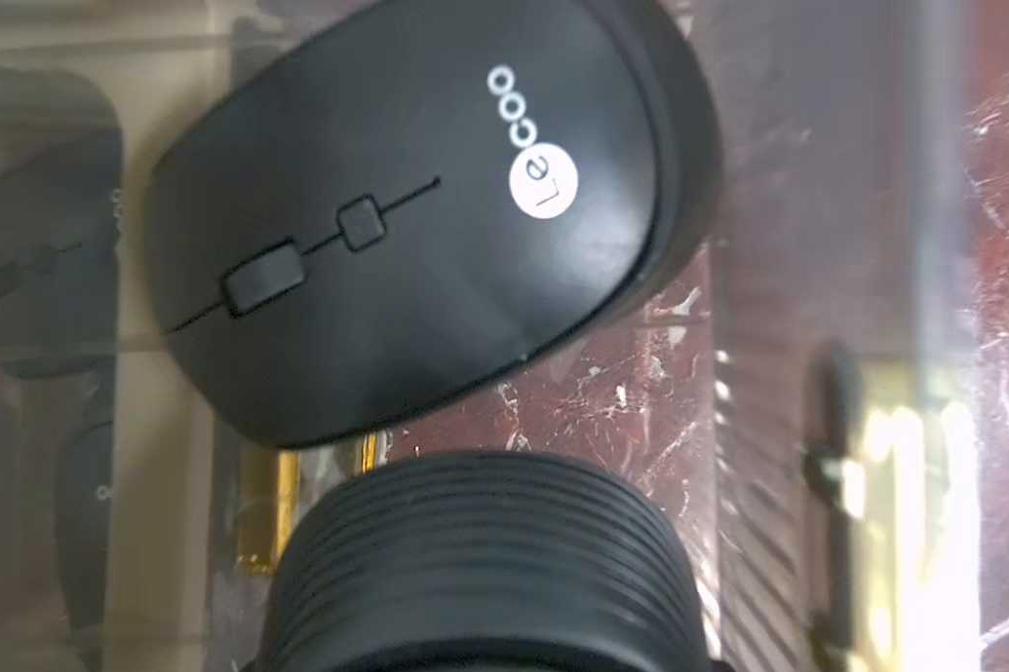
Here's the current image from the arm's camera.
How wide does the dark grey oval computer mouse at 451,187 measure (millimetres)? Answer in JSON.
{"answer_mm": 55}
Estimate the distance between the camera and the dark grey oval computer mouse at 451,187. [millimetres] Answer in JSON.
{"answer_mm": 94}
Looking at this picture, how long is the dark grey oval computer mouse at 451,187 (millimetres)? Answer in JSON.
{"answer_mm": 96}
